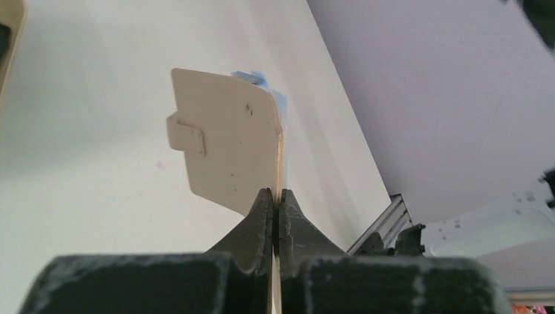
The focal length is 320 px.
1. Tell me: pixel x=396, y=185 or pixel x=508, y=63, which is nearer the camera?
Pixel x=508, y=63
2. How far into the scene is pixel x=280, y=148, counting from the camera? Spell it out.
Six inches
3. What's the camera's distance to pixel x=462, y=104? Spell it out.
Twenty-nine inches
